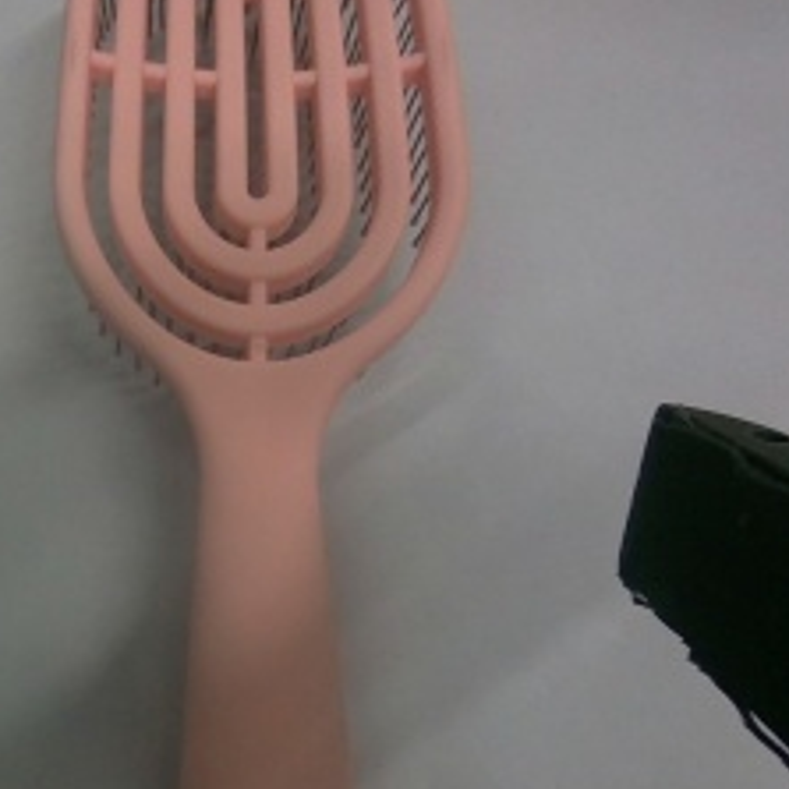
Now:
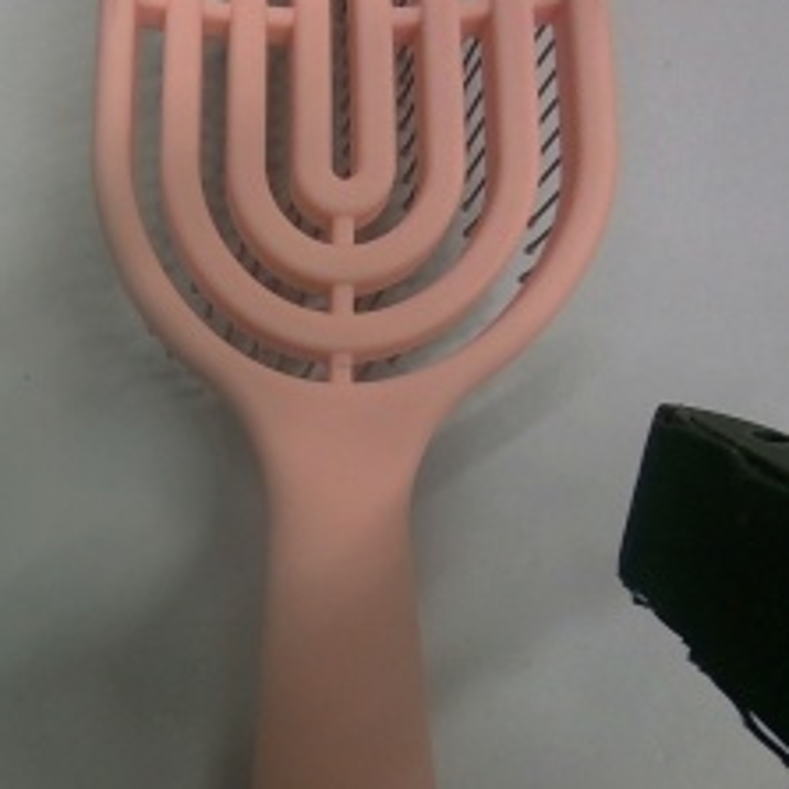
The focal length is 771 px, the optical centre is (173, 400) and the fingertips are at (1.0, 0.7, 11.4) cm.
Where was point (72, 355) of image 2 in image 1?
[37, 361]
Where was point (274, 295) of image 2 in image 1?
[203, 290]
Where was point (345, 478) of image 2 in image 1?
[262, 442]
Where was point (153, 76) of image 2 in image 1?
[103, 123]
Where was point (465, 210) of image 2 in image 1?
[356, 220]
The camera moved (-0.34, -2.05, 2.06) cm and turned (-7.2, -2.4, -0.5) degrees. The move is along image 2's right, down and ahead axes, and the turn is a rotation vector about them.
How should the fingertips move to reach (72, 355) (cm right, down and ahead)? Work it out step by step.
In image 1: (37, 361)
Lens distortion: small
Without the rotation = (37, 361) rotated by (7.2, 2.4, 0.5) degrees = (69, 262)
Disparity in y = 262 - 355 = -93 px
Pixels from centre = 262 - 400 = -138 px
Depth = (focal length · move down - pixels from centre · move ahead) / disparity = (771 · (-2.05) - (-138) · 2.06) / (-93) = (-1580.55 - (-284.28)) / (-93) = -1296.27 / (-93) = 13.9 cm
Right of the camera = (x - centre x) · depth / focal length = (72 - 173) · 13.9 / 771 = -1.8 cm
Down from the camera = (y - centre y) · depth / focal length = (355 - 400) · 13.9 / 771 = -0.8 cm
From the fingertips = (right, down, depth) - fingertips = (-1.8, -0.8, 13.9) - (1.0, 0.7, 11.4) = (-2.8, -1.5, 2.5) cm
Between the fingers? no
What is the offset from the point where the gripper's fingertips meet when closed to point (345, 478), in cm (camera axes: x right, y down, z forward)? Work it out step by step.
In image 1: (262, 442)
Lens distortion: small
Without the rotation = (262, 442) rotated by (7.2, 2.4, 0.5) degrees = (295, 346)
Disparity in y = 346 - 478 = -132 px
Pixels from centre = 346 - 400 = -54 px
Depth = (focal length · move down - pixels from centre · move ahead) / disparity = (771 · (-2.05) - (-54) · 2.06) / (-132) = (-1580.55 - (-111.24)) / (-132) = -1469.31 / (-132) = 11.1 cm
Right of the camera = (x - centre x) · depth / focal length = (345 - 173) · 11.1 / 771 = 2.5 cm
Down from the camera = (y - centre y) · depth / focal length = (478 - 400) · 11.1 / 771 = 1.1 cm
From the fingertips = (right, down, depth) - fingertips = (2.5, 1.1, 11.1) - (1.0, 0.7, 11.4) = (1.5, 0.4, -0.3) cm
Between the fingers? yes
